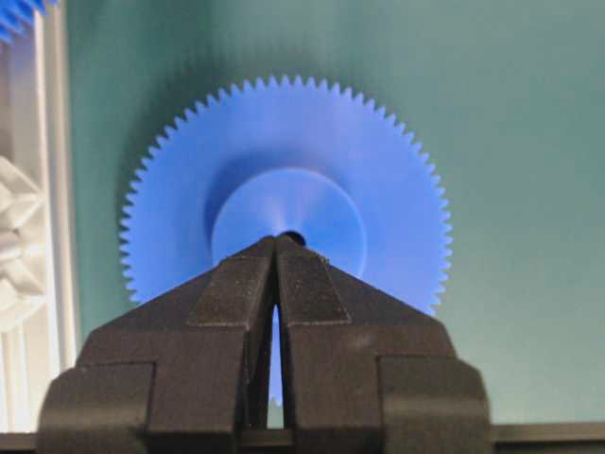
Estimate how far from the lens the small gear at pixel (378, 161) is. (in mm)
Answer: 230 mm.
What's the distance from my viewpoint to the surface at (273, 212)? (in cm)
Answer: 22.1 cm.
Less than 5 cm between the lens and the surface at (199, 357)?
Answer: No.
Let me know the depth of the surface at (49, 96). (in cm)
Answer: 21.4 cm.
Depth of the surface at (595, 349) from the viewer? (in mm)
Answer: 254 mm.
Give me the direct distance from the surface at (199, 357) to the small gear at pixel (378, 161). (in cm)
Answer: 15.5 cm.
